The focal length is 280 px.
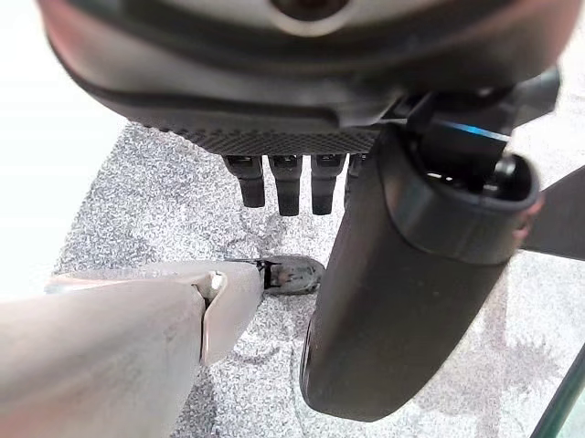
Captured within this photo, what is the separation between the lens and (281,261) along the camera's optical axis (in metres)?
0.485

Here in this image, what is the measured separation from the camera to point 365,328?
6.6 cm

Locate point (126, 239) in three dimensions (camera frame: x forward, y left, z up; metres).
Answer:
(0.489, 0.314, -0.014)

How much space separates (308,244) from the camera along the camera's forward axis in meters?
0.523

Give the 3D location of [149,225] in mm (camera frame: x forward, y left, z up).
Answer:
(497, 278, 10)

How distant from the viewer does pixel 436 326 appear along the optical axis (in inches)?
2.43

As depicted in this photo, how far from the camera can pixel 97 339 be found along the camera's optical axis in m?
0.090

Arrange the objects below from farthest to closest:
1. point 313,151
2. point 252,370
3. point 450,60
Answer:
point 252,370 > point 313,151 > point 450,60

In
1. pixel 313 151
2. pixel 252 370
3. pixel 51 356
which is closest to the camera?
pixel 51 356

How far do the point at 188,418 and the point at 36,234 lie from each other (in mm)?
412

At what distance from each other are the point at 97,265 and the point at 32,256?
11.9cm

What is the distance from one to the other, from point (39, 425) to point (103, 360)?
30 mm

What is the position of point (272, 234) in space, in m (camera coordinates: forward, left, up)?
(0.518, 0.061, -0.007)

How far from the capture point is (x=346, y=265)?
6.5 cm

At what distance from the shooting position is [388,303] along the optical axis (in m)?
0.061

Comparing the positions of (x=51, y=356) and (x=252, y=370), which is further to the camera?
(x=252, y=370)

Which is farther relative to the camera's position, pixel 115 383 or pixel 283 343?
pixel 283 343

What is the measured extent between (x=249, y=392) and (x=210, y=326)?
14.52 inches

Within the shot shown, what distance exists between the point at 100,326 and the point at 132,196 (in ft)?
1.590

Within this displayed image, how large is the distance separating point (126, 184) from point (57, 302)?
49.2cm

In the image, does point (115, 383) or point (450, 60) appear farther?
point (115, 383)

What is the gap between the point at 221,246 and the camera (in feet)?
1.655

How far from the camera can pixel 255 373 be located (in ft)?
1.576
